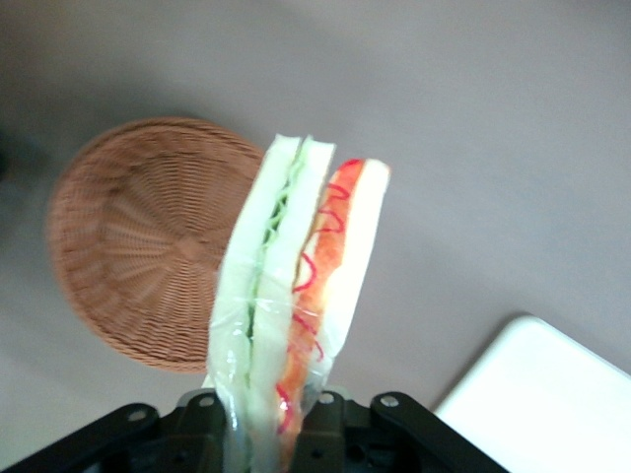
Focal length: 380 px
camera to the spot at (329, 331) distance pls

In this image, the depth of the spot at (329, 331) is roughly 125 millimeters.

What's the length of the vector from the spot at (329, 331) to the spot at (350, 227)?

Going straight from the spot at (329, 331) to the spot at (350, 227) covers 40 millimeters.

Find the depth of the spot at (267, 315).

The depth of the spot at (267, 315) is 122 millimeters.

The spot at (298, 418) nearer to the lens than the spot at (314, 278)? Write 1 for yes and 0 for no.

1

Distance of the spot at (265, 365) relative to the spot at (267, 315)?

The distance from the spot at (267, 315) to the spot at (265, 365) is 15 millimeters.

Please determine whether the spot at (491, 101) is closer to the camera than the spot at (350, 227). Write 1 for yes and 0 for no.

0

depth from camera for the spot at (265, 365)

The z-distance from the camera to the spot at (265, 365) is 115 millimeters.

